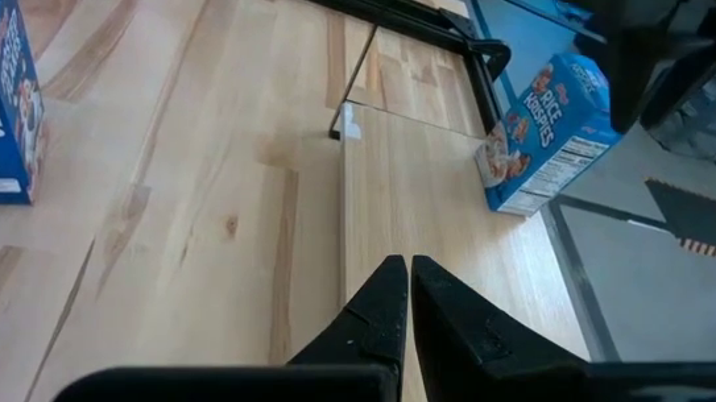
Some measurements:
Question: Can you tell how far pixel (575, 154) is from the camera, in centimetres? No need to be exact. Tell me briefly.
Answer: Looking through the camera, pixel (575, 154) is about 31 cm away.

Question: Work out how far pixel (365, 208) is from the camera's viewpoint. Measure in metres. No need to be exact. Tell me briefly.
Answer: Pixel (365, 208) has a depth from the camera of 0.32 m.

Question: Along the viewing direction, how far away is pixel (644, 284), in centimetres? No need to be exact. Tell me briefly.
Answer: Looking through the camera, pixel (644, 284) is about 185 cm away.

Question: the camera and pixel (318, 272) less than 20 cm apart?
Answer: No.

